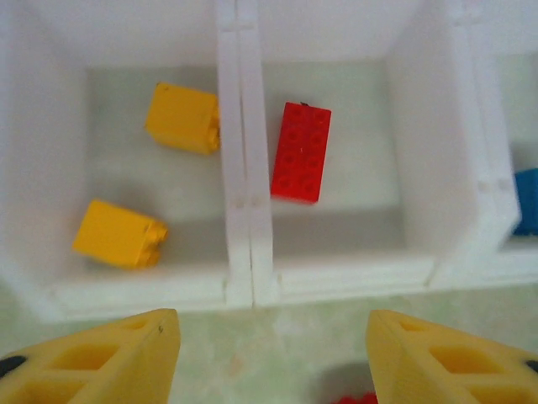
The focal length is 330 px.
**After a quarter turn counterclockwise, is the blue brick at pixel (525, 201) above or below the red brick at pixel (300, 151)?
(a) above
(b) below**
a

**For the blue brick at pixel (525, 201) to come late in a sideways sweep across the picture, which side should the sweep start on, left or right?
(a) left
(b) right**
a

